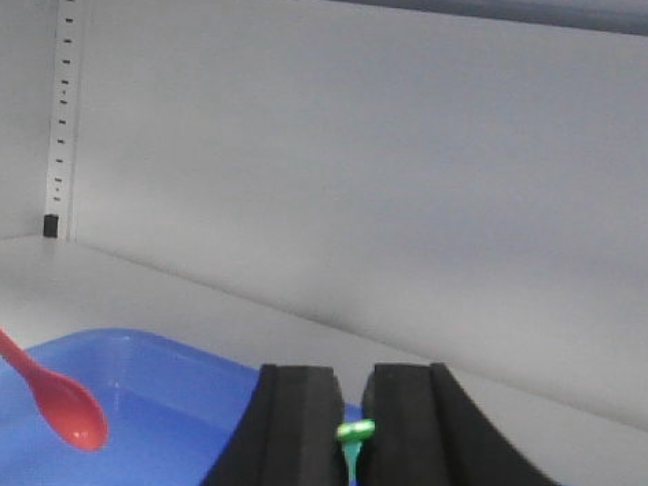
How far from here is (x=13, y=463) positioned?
333mm

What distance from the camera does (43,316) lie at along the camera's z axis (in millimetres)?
519

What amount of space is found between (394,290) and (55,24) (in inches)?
16.39

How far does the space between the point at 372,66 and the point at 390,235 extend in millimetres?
138

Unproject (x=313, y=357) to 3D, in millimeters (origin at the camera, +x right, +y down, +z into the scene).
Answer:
(-8, 87, 515)

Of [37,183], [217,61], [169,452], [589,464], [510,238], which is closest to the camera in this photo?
[169,452]

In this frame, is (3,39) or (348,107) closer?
(348,107)

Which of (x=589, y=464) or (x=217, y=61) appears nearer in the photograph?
(x=589, y=464)

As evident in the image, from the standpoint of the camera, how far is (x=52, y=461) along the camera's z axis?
338 millimetres

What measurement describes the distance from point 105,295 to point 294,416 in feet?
1.644

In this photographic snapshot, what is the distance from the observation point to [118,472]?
1.132 feet

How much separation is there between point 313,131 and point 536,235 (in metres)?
0.204

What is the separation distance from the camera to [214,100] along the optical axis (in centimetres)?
61.6

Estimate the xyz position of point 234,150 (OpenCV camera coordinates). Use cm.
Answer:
(-8.1, -8.4, 61.5)

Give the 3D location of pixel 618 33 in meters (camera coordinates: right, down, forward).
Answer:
(0.197, -0.140, 0.448)

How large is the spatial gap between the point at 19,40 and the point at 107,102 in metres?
0.090

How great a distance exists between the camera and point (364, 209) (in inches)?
22.26

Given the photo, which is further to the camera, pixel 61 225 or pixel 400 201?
pixel 61 225

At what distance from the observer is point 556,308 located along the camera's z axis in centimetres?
50.5

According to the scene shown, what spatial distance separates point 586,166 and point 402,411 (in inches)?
16.88

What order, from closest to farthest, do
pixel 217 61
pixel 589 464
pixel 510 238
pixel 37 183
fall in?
pixel 589 464
pixel 510 238
pixel 217 61
pixel 37 183

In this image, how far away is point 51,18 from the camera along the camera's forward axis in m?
0.659

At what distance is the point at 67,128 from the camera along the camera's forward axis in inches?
27.17
